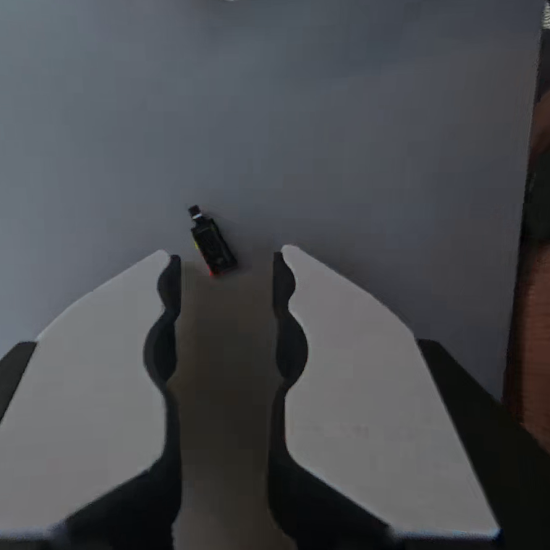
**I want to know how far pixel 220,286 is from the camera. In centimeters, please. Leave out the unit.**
15.0

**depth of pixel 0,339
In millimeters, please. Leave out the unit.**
142

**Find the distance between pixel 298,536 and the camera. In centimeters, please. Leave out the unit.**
7.5

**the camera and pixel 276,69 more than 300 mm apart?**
no

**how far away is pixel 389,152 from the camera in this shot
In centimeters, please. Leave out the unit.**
16.2

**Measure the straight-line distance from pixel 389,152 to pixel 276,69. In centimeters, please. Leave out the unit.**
4.5

